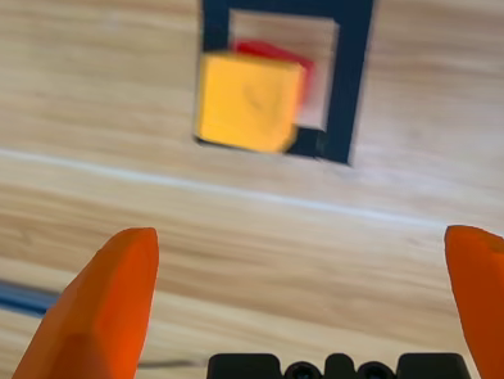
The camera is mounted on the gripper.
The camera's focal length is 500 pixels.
Edge to edge, the yellow cube spans 4.6 centimeters.
Relative to the camera, the yellow cube sits at a depth of 23.0 centimeters.
